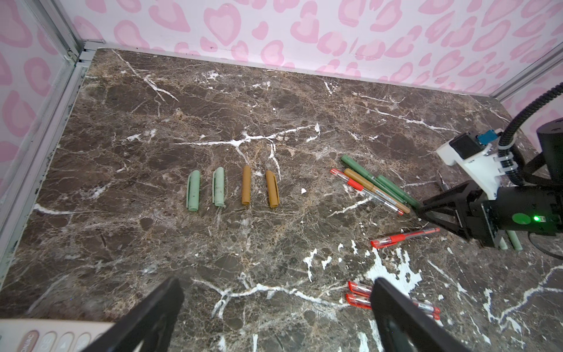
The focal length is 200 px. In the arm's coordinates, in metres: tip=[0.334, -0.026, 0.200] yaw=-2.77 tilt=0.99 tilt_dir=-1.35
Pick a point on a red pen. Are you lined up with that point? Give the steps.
Red pen: at (337, 172)
Spot straight below the gripper: (242, 289)
Gap right in the image ≈ 0.159 m
Gap up in the image ≈ 0.177 m
Image right, in the arm's axes = (cos(yaw), sin(yaw)) = (cos(-2.77), sin(-2.77)) = (-0.932, -0.363)
Image up, in the arm's axes = (-sin(yaw), cos(yaw)) = (0.363, -0.932)
Move = gap right · image right + gap up · image up = 0.159 · (-0.932, -0.363) + 0.177 · (0.363, -0.932) = (-0.084, -0.223) m
New position = tip + move = (0.334, -0.026) + (-0.084, -0.223) = (0.250, -0.249) m
Distance to move = √((-0.084)² + (-0.223)²) = 0.238 m
Lined up (within 0.02 m)? 0.238 ≥ 0.02, so no
